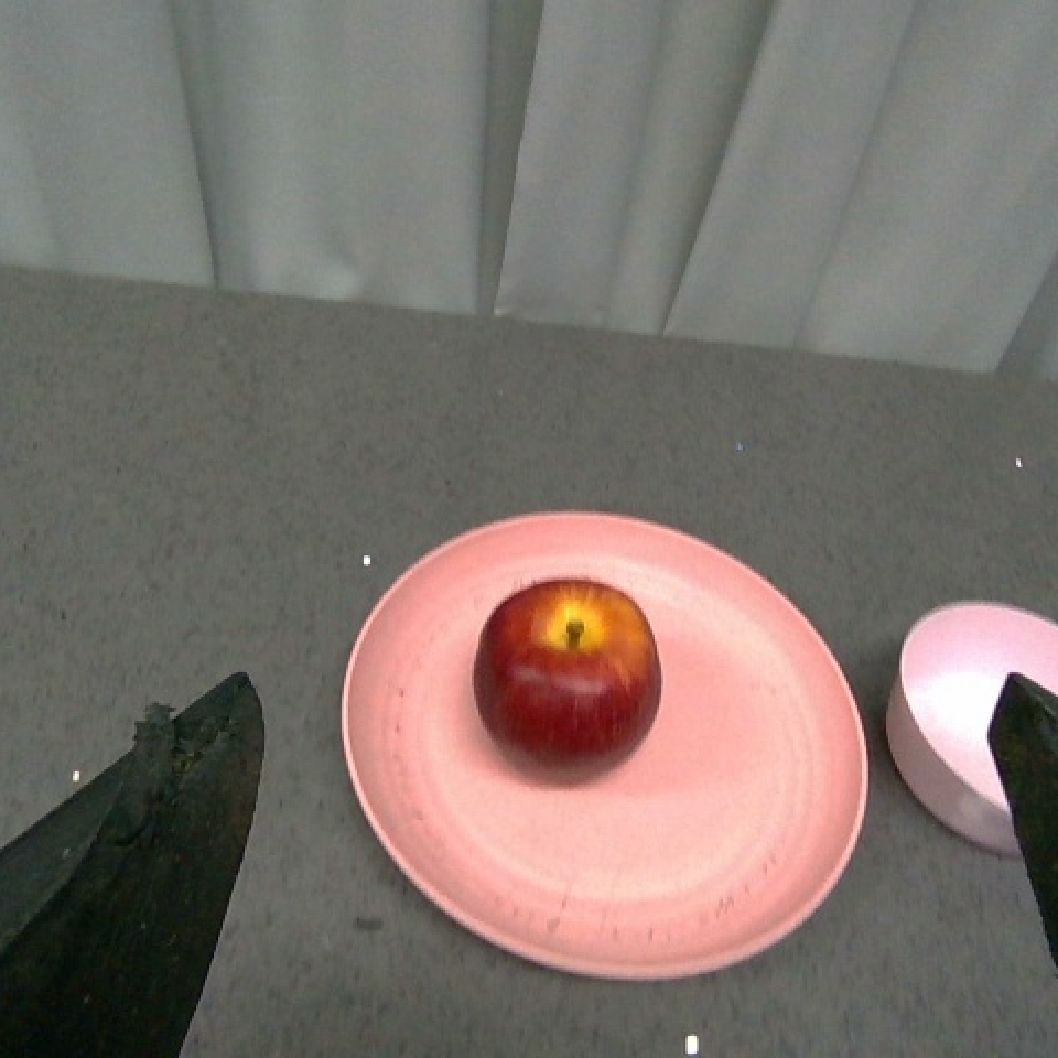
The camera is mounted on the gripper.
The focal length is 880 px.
Input: How wide is the plate, so I know how far to open the claw (cm)? Tell me briefly.
Output: Just about 22.4 cm.
Input: I'm about to grab the apple. How wide is it (cm)? Tell me briefly.
Output: About 7.3 cm across.
